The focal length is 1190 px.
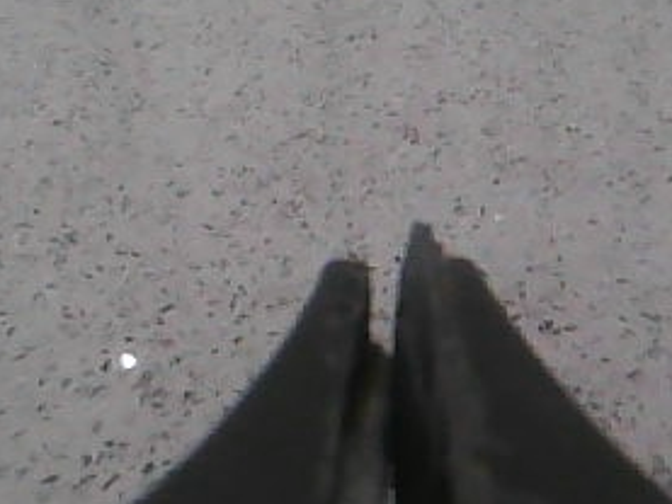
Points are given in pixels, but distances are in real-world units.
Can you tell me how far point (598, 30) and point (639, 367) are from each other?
0.486ft

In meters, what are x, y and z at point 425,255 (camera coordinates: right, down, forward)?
(0.009, 0.000, 0.120)

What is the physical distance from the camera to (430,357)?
0.101 m

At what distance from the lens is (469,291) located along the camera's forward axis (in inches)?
4.34

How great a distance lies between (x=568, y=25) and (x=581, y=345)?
0.480 feet

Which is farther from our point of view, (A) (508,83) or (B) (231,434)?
(A) (508,83)

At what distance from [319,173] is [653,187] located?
79 mm

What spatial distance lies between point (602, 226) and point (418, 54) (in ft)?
0.325

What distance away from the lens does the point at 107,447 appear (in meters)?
0.217

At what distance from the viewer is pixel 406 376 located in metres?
0.113

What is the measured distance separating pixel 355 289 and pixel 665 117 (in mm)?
202

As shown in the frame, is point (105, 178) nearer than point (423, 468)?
No

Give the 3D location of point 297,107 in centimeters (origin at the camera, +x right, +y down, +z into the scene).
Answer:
(-1.0, -3.8, 31.3)

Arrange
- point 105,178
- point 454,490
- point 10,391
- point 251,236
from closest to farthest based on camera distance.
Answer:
point 454,490
point 10,391
point 251,236
point 105,178

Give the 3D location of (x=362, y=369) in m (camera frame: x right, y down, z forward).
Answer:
(0.002, 0.010, 0.103)

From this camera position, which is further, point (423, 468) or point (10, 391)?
point (10, 391)

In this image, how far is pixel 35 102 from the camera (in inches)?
12.91

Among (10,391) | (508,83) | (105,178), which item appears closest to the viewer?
(10,391)

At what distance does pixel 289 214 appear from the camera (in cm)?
27.2

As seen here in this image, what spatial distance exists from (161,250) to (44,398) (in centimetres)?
4.8

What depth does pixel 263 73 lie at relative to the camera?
0.333 metres

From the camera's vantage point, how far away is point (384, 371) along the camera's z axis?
11.6cm

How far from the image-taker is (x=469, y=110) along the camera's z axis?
306mm
